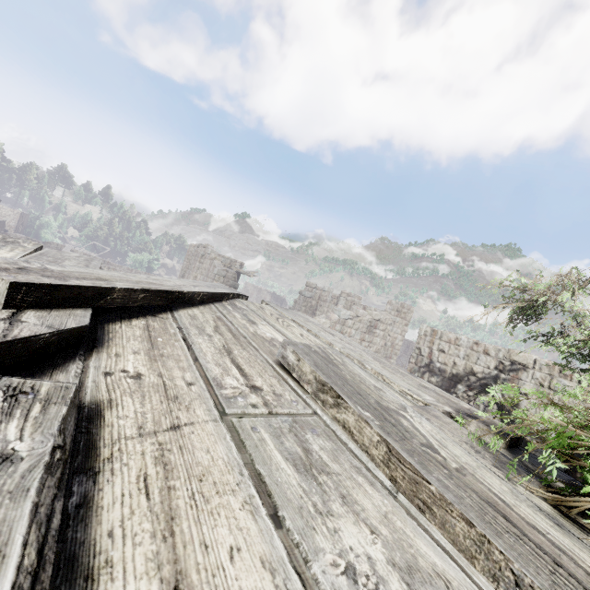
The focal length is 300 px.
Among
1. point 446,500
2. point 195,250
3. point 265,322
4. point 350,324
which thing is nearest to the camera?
point 446,500

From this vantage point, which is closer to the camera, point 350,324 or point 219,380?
point 219,380

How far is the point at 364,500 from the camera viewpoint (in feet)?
3.83

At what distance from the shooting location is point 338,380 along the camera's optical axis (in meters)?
1.89

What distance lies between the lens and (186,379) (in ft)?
5.35

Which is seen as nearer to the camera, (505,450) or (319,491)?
(319,491)

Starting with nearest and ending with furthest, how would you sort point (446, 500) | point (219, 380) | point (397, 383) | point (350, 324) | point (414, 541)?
1. point (414, 541)
2. point (446, 500)
3. point (219, 380)
4. point (397, 383)
5. point (350, 324)

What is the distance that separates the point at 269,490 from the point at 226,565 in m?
0.30

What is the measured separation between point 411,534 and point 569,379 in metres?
10.2

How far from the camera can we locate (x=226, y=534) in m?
0.85

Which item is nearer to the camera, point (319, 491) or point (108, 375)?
point (319, 491)

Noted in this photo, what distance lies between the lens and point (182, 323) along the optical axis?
2.54 m

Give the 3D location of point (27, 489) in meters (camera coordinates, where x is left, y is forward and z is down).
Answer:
(0.56, 0.61, 0.40)

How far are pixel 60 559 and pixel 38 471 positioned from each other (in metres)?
0.20

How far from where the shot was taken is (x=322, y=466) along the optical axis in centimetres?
129

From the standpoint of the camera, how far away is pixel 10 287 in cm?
135

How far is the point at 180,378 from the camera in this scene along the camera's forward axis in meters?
1.62

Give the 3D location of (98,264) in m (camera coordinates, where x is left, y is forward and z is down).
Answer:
(2.41, 3.61, -0.38)

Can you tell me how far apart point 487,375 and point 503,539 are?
10.5m

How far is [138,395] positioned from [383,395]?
4.73 feet

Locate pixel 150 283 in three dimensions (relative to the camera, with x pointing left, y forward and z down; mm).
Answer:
(1303, 2664, -104)

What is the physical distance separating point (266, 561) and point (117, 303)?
183 centimetres

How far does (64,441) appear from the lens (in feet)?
2.65
